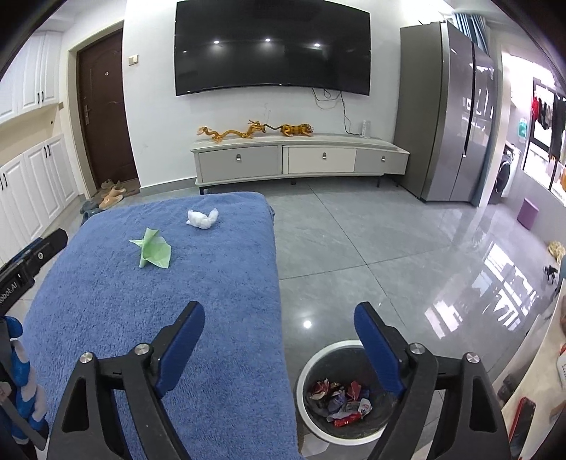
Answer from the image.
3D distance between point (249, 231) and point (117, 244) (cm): 32
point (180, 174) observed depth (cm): 165
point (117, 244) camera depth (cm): 40
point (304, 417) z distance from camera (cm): 32
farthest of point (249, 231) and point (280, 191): point (280, 191)
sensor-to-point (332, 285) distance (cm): 93
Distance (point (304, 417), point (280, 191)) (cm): 154
